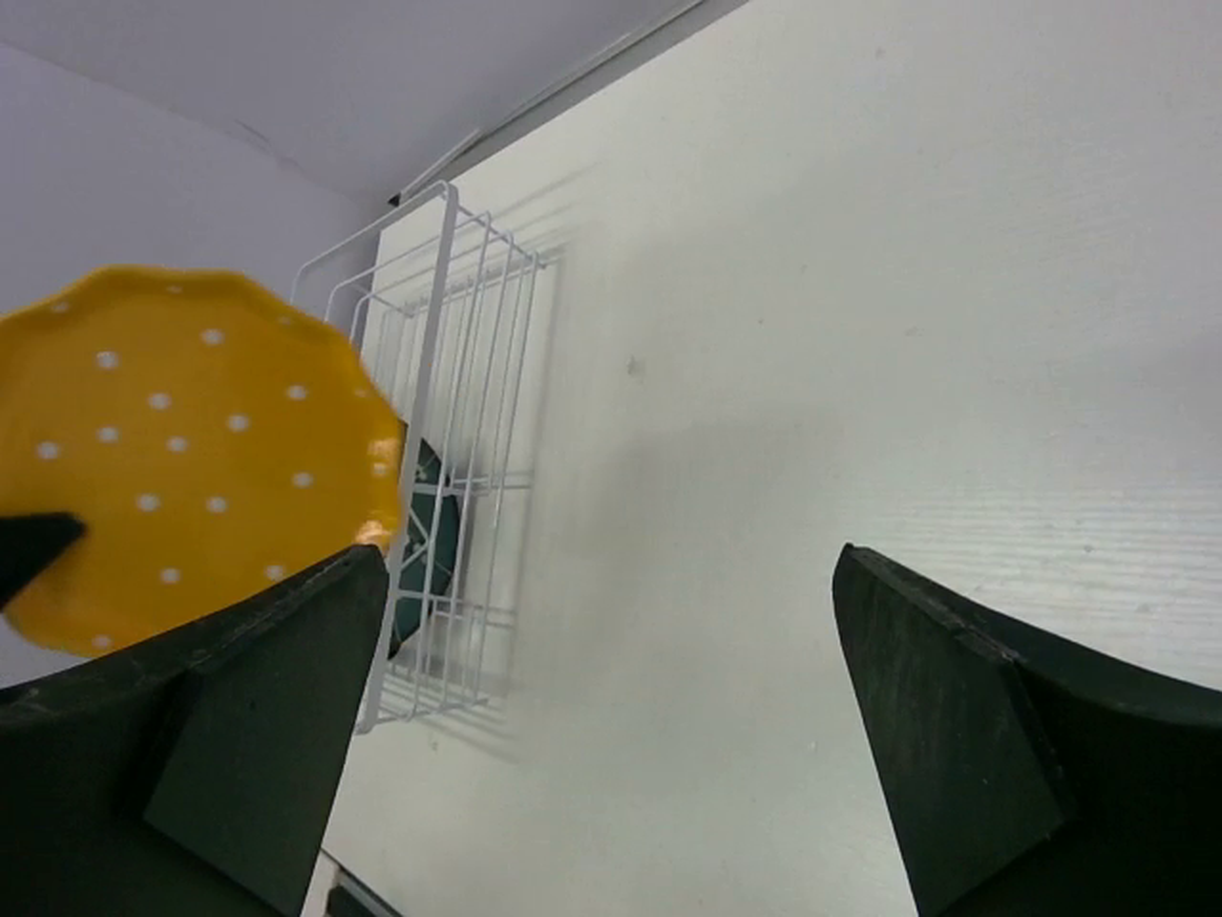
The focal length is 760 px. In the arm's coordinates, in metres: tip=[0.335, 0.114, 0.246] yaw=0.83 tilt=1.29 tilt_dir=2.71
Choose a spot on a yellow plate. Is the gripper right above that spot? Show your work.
Yellow plate: at (184, 411)
Where the gripper would land: (1045, 627)
Gap right in the image ≈ -0.264 m
Gap up in the image ≈ 0.100 m
Image right, in the arm's axes = (cos(yaw), sin(yaw)) = (cos(0.83), sin(0.83)) = (0.675, 0.738)
Image up, in the arm's axes = (-sin(yaw), cos(yaw)) = (-0.738, 0.675)
Move = gap right × image right + gap up × image up = -0.264 × (0.675, 0.738) + 0.100 × (-0.738, 0.675) = (-0.252, -0.127) m
Target = tip + move = (0.335, 0.114) + (-0.252, -0.127) = (0.083, -0.013) m
Distance to move = √((-0.252)² + (-0.127)²) = 0.282 m
Lined up (within 0.02 m)? 0.282 ≥ 0.02, so no
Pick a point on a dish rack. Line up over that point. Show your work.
Dish rack: at (434, 319)
Where the gripper would land: (1045, 627)
Gap right in the image ≈ -0.334 m
Gap up in the image ≈ 0.233 m
Image right, in the arm's axes = (cos(yaw), sin(yaw)) = (cos(0.83), sin(0.83)) = (0.675, 0.738)
Image up, in the arm's axes = (-sin(yaw), cos(yaw)) = (-0.738, 0.675)
Move = gap right × image right + gap up × image up = -0.334 × (0.675, 0.738) + 0.233 × (-0.738, 0.675) = (-0.397, -0.089) m
Target = tip + move = (0.335, 0.114) + (-0.397, -0.089) = (-0.062, 0.025) m
Distance to move = √((-0.397)² + (-0.089)²) = 0.407 m
Already lined up (within 0.02 m)? 0.407 ≥ 0.02, so no
